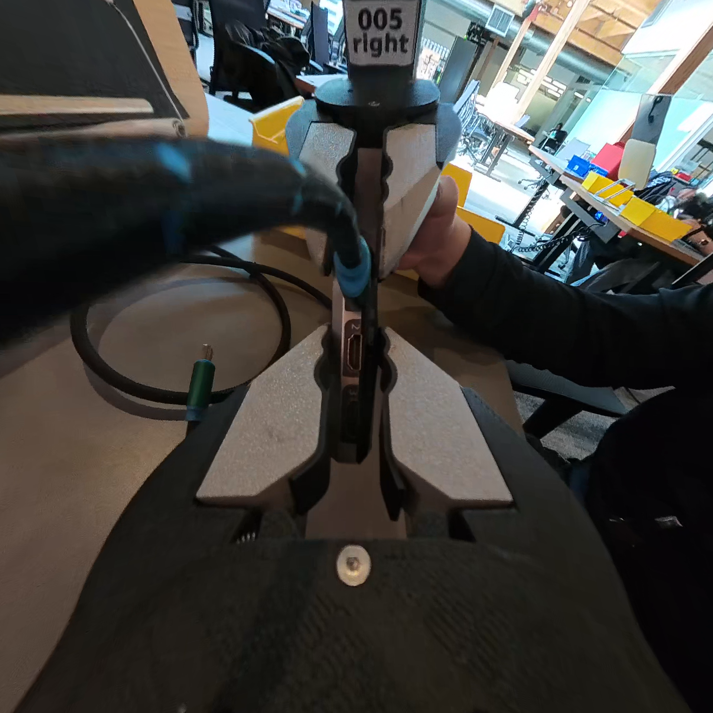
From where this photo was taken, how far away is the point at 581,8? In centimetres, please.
447.3 centimetres
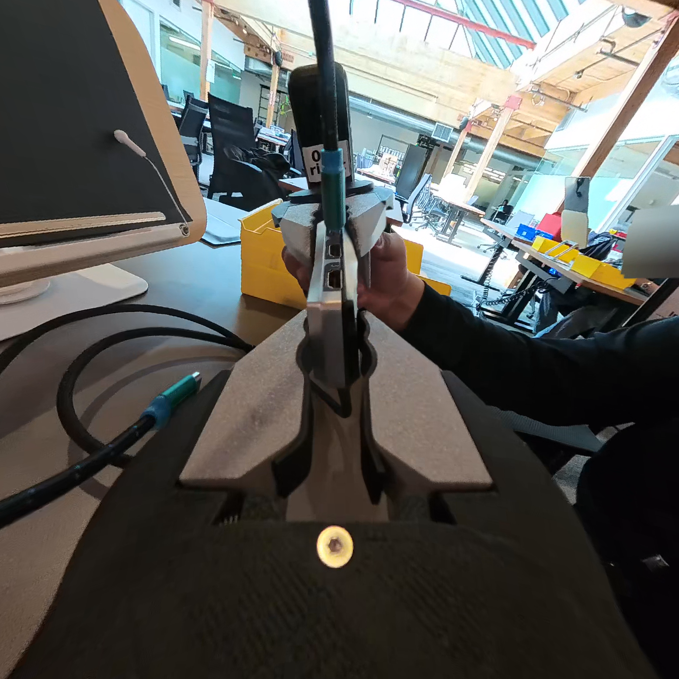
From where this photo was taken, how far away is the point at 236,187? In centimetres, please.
199.0 centimetres
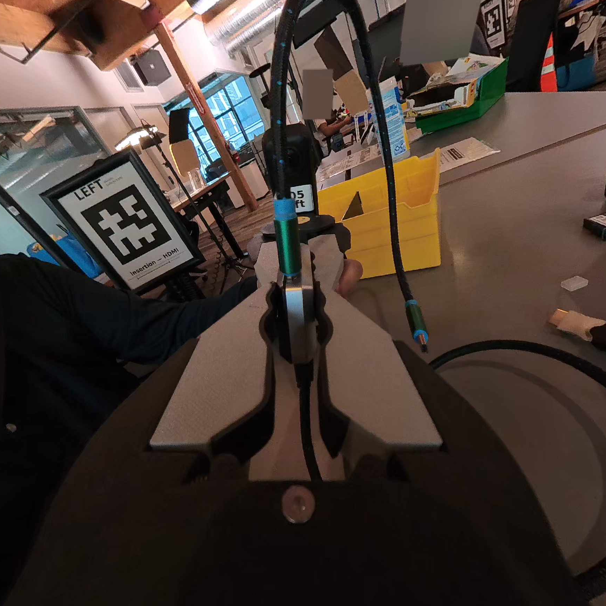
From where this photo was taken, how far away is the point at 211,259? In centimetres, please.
370.3 centimetres
